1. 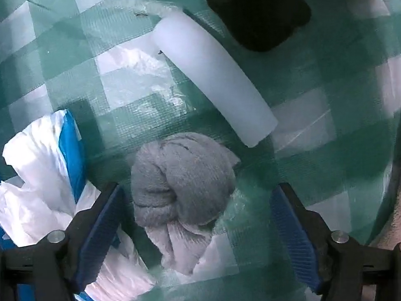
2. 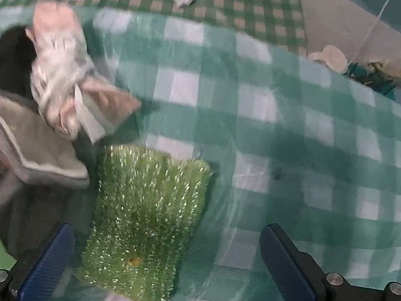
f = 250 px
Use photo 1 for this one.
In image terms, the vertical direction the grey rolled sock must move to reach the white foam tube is up.
